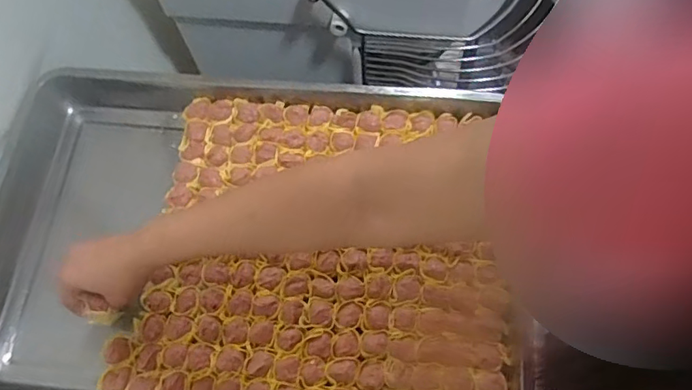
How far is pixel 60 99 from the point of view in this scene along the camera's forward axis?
66.6cm

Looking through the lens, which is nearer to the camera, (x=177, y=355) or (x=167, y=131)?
(x=177, y=355)

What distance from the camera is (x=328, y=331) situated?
20.42 inches

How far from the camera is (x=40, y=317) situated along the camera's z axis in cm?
72.6

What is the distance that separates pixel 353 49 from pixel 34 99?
0.432 meters

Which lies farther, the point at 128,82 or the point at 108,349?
the point at 128,82

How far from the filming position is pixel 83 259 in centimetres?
46.8

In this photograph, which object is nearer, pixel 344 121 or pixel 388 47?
pixel 344 121

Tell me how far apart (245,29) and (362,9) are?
0.187m

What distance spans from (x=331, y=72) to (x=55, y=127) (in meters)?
0.415

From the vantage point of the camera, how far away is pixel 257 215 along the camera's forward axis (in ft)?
1.287

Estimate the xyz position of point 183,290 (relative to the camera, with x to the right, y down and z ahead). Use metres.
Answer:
(-0.170, 0.101, 0.545)

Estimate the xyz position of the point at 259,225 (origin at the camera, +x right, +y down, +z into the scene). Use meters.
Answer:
(-0.065, 0.024, 0.395)

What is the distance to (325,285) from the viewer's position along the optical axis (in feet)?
1.783

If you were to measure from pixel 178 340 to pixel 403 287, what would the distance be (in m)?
0.237

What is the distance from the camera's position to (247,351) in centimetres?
51.4

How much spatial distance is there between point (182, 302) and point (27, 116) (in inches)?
12.94

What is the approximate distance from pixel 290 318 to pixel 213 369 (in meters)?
0.091

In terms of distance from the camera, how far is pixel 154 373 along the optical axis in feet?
1.677

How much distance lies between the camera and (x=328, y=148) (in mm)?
609

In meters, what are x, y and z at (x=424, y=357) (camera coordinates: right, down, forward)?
(0.078, 0.162, 0.503)

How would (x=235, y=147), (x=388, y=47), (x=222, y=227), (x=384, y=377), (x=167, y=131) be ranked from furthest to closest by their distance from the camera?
(x=388, y=47), (x=167, y=131), (x=235, y=147), (x=384, y=377), (x=222, y=227)

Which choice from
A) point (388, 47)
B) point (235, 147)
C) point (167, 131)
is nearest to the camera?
point (235, 147)
